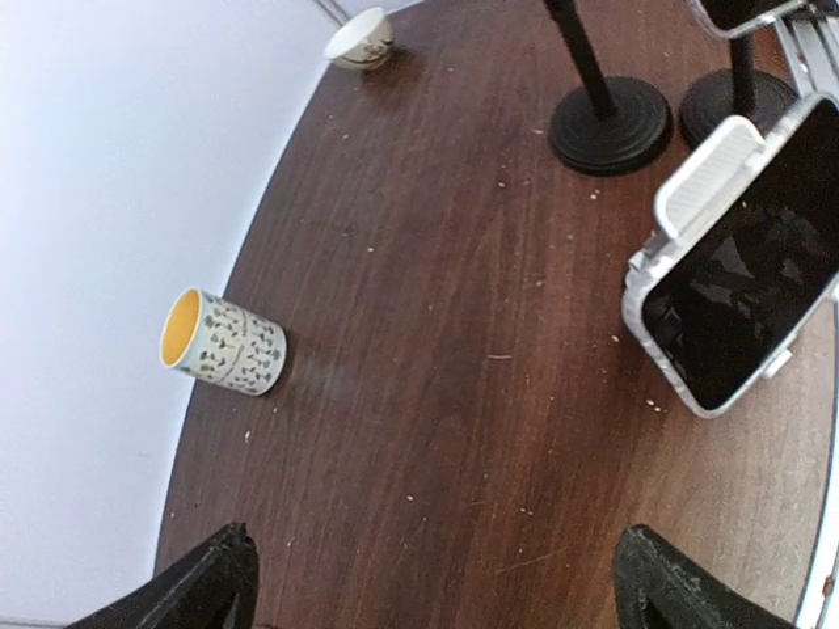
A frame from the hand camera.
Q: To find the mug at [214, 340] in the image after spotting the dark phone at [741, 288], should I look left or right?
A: Left.
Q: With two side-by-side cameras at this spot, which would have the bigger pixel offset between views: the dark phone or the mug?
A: The dark phone.
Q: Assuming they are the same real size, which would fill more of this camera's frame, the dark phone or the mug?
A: The dark phone.
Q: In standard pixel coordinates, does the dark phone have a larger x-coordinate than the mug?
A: Yes.
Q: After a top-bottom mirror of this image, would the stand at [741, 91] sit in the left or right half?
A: Right.
